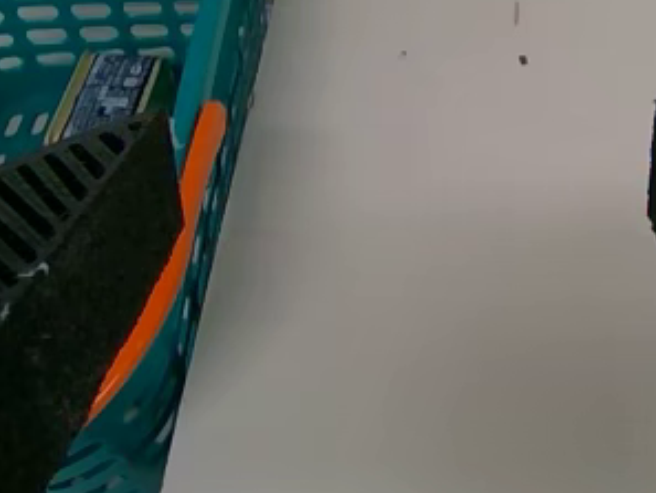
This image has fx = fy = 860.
<question>How far does pixel 632,250 lie from the point of view of this shot?</question>
<answer>33.4 centimeters</answer>
<question>How far does pixel 482,264 lie from the point of view of this shot?</question>
<answer>34.2 centimeters</answer>
<question>How far does pixel 456,231 lie from the point of view of this shot?</question>
<answer>35.2 centimeters</answer>
<question>How far does pixel 237,208 lie from the point of view of this shot?</question>
<answer>37.4 centimeters</answer>
